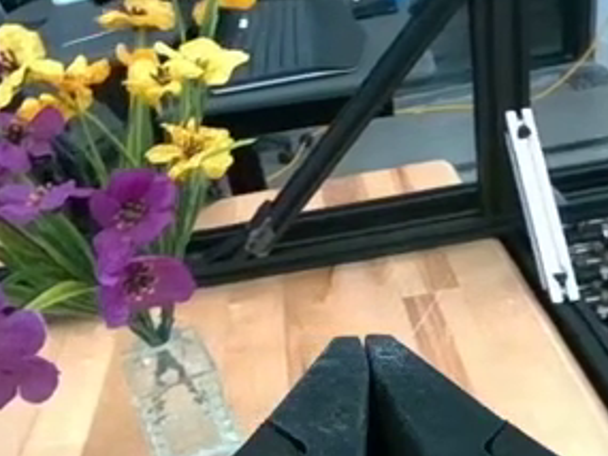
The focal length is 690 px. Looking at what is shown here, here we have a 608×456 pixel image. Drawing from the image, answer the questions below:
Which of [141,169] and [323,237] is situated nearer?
[141,169]

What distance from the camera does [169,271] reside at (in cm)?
24.7

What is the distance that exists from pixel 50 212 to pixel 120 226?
29 mm

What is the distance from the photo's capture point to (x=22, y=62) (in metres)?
0.256

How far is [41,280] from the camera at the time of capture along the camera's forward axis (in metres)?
0.268

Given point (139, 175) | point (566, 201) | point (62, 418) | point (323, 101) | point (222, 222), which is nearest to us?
point (139, 175)

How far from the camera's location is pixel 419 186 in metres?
0.697

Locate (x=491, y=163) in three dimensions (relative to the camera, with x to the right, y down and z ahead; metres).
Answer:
(0.152, -0.052, 0.570)

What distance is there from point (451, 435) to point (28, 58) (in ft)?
0.775

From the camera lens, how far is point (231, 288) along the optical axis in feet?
1.963

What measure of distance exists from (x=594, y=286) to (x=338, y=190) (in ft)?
0.836

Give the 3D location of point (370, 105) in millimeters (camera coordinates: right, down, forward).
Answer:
(50, -93, 532)

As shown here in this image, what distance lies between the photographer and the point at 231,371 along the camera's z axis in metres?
0.502

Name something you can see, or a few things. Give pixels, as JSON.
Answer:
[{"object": "clear vase", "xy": [178, 403]}]

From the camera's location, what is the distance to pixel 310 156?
0.561 meters

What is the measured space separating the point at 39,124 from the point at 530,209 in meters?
0.380

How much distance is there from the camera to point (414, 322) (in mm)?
517

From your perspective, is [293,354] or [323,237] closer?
[293,354]
